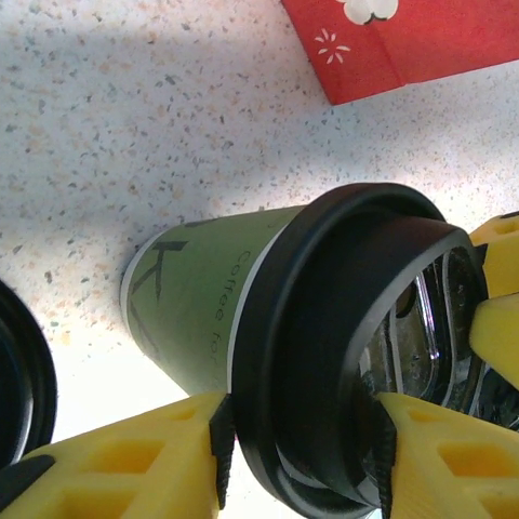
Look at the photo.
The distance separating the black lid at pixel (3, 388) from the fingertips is 7.8 cm.
